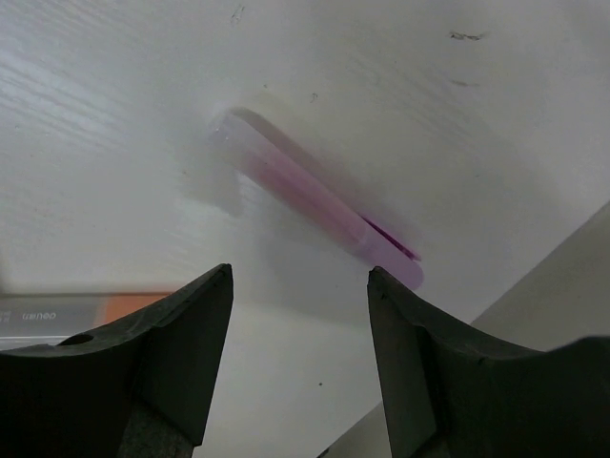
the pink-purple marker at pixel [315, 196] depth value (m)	0.16
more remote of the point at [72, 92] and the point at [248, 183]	point at [248, 183]
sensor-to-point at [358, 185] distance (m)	0.16
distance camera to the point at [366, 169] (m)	0.16
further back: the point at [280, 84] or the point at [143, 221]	point at [143, 221]
